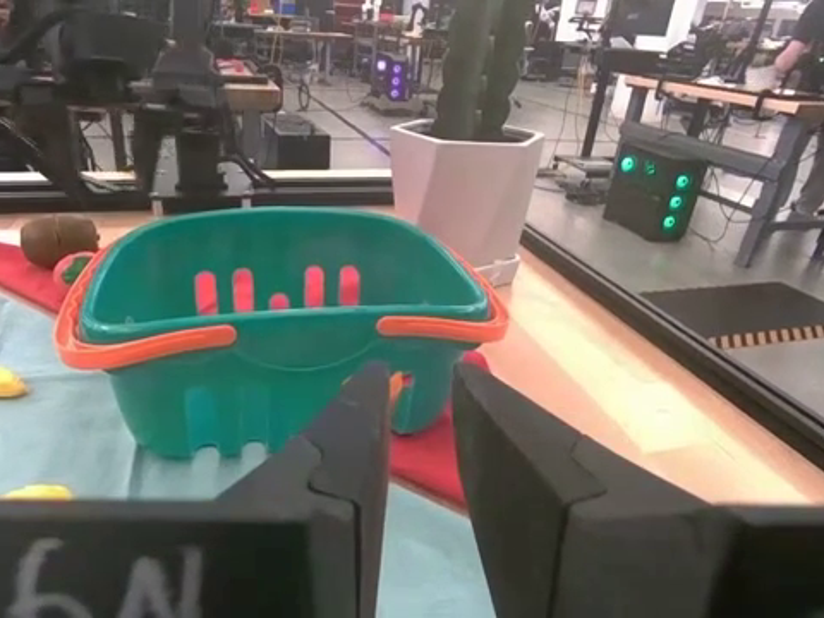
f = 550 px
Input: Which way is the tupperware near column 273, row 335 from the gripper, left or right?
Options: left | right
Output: left
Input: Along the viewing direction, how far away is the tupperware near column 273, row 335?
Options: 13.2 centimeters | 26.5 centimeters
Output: 26.5 centimeters
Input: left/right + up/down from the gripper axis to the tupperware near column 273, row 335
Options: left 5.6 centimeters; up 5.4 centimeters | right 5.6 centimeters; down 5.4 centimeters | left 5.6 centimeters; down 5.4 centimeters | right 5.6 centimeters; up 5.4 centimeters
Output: left 5.6 centimeters; down 5.4 centimeters
